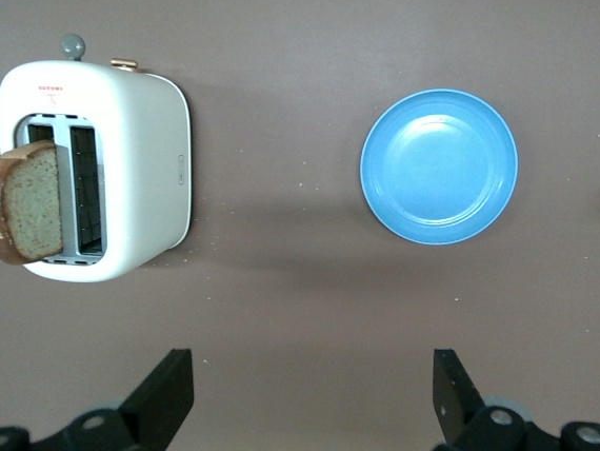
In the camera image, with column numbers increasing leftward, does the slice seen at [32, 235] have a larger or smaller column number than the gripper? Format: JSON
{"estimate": "larger"}

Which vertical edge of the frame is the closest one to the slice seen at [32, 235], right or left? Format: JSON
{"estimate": "left"}

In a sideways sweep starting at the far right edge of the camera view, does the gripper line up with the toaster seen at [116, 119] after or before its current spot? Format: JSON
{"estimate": "after"}

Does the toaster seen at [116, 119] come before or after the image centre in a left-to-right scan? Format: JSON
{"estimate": "before"}

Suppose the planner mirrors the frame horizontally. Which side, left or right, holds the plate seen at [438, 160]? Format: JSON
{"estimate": "left"}

